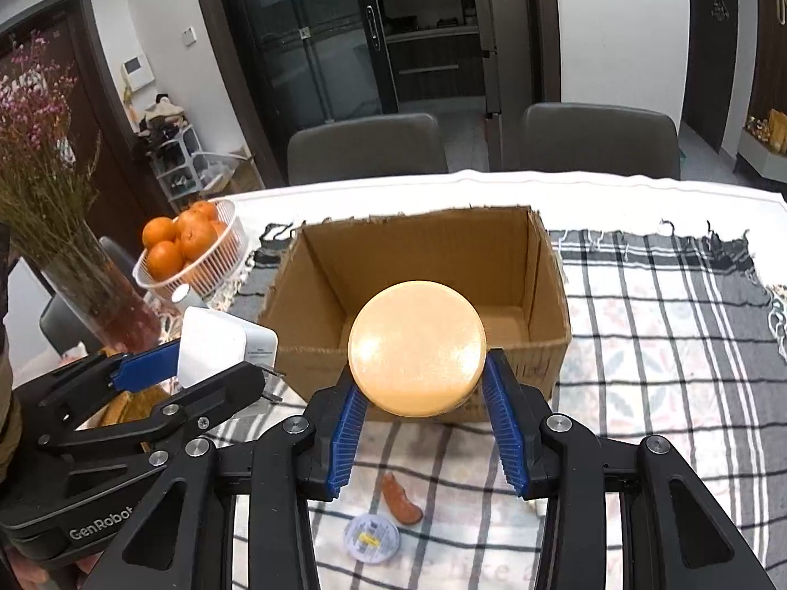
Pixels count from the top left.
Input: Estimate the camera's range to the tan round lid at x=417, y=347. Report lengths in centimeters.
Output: ~9.3 cm.
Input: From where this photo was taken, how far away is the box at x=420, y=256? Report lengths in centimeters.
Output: ~35.2 cm.
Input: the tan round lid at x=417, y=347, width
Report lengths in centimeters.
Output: ~3.9 cm.
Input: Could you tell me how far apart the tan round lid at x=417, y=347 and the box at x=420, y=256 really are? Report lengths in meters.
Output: ~0.262 m.
